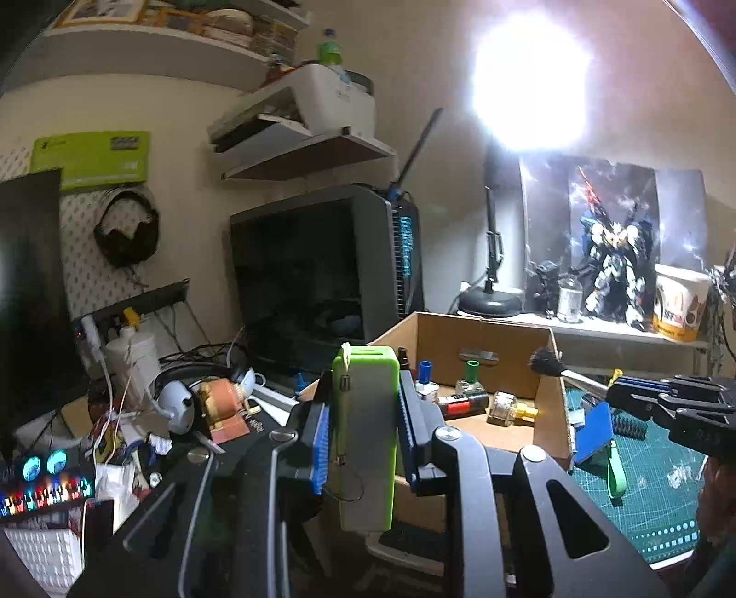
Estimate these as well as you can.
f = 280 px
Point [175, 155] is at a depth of 597 millimeters.
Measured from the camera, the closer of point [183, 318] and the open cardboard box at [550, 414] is the open cardboard box at [550, 414].
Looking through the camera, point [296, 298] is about 669 millimeters away.
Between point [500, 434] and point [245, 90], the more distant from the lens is point [245, 90].
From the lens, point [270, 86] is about 445 millimeters away.
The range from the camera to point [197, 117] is 618 millimeters.
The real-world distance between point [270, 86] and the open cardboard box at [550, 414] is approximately 766 millimeters.
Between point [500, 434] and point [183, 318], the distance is 831 millimeters.
